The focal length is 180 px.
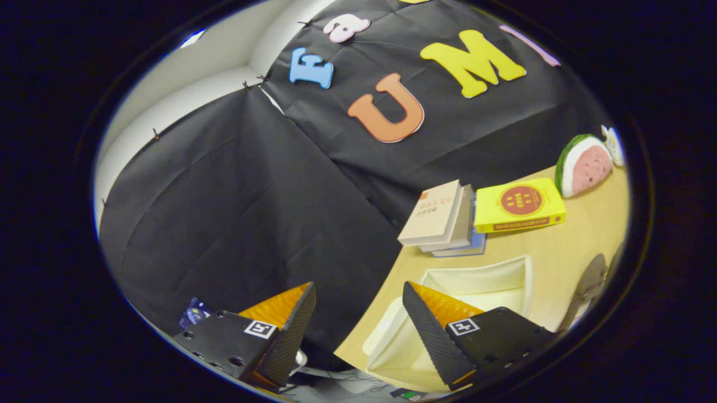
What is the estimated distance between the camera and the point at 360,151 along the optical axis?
90.9cm

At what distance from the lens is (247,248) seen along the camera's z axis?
28.95 inches

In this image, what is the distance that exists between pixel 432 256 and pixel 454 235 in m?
0.134

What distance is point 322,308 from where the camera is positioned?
2.696 feet

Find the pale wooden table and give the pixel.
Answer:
(566, 263)

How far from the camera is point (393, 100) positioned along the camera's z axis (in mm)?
683

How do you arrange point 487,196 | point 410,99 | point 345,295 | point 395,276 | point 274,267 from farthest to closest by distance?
1. point 345,295
2. point 274,267
3. point 410,99
4. point 395,276
5. point 487,196

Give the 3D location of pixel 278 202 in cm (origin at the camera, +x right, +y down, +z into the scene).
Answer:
(-45.5, -0.9, 88.4)

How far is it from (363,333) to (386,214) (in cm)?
79.1

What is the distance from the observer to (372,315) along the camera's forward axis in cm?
44.2

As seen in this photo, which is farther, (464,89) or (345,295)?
(345,295)

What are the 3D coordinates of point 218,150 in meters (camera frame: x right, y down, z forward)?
(-0.847, -0.359, 0.746)

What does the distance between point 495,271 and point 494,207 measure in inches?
10.64

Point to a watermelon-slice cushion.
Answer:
(583, 165)

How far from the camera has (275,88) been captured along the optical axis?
0.928 meters

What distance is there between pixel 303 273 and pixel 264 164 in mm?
720

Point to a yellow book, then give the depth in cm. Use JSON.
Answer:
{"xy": [518, 206], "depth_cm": 35.3}

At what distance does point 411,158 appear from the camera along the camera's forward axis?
811 mm

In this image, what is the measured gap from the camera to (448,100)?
1.820ft

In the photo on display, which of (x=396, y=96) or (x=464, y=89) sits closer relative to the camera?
(x=464, y=89)
